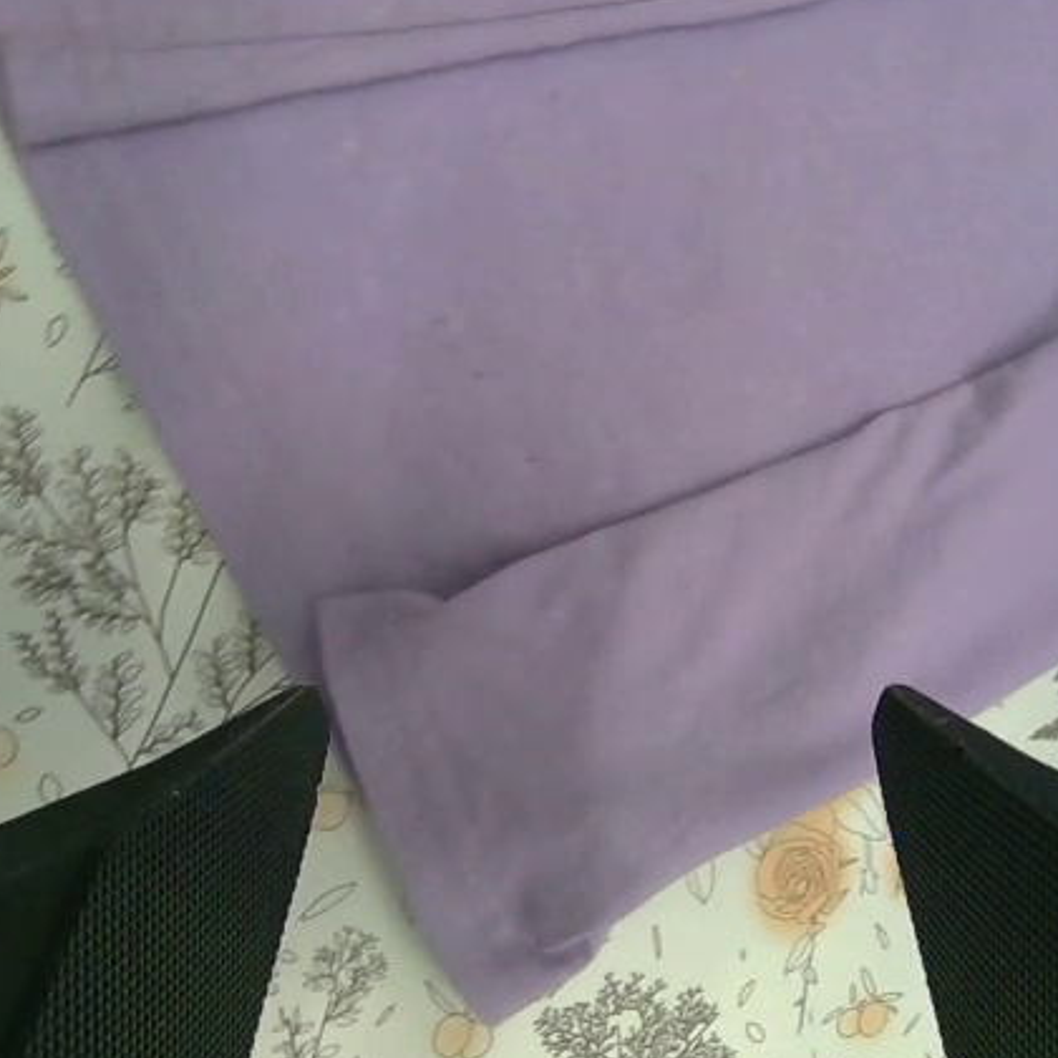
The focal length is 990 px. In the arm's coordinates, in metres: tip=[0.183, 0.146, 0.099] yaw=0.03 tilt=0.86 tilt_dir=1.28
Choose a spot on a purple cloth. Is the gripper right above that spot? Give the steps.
Purple cloth: at (631, 399)
Spot straight below the gripper: (476, 641)
Offset right in the picture: about 0.040 m
Offset up in the picture: about 0.057 m
Picture right, in the arm's axes = (cos(yaw), sin(yaw)) = (cos(0.03), sin(0.03)) = (1.000, 0.030)
Picture up, in the arm's axes = (-sin(yaw), cos(yaw)) = (-0.030, 1.000)
Move = offset right * picture right + offset up * picture up = 0.040 * (1.000, 0.030) + 0.057 * (-0.030, 1.000) = (0.038, 0.058) m
Target = tip + move = (0.183, 0.146) + (0.038, 0.058) = (0.221, 0.204) m
Length of the move = sqrt(0.038^2 + 0.058^2) = 0.069 m
Lined up (within 0.02 m)? 0.069 >= 0.02, so no
